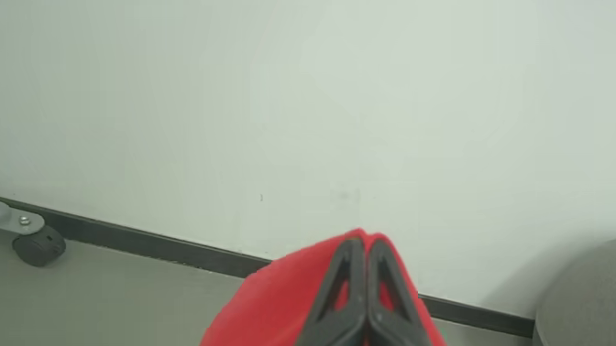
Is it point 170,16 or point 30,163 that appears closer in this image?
point 170,16

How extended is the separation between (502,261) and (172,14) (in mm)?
610

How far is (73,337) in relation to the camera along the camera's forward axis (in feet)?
1.98

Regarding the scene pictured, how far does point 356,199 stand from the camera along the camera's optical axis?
677 mm

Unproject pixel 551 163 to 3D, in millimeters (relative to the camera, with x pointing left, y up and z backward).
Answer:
(-356, 16, -619)

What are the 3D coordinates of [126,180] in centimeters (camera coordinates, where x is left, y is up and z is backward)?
(26.4, -1.4, -68.8)

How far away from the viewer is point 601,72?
1.808ft

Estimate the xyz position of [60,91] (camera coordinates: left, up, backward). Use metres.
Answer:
(0.318, 0.103, -0.627)

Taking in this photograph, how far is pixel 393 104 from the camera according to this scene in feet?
1.97

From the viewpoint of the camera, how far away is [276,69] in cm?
59.1

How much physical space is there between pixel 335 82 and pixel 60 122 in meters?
0.38

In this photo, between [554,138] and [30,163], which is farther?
[30,163]

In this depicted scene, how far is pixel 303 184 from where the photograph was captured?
671mm

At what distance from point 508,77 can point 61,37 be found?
21.85 inches

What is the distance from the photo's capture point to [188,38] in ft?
1.91

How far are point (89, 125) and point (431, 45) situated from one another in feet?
1.53

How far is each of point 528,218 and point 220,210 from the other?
0.48 metres

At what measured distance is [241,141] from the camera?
2.112 ft

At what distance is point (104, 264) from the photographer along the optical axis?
71.9 centimetres

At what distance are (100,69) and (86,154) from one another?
132 mm
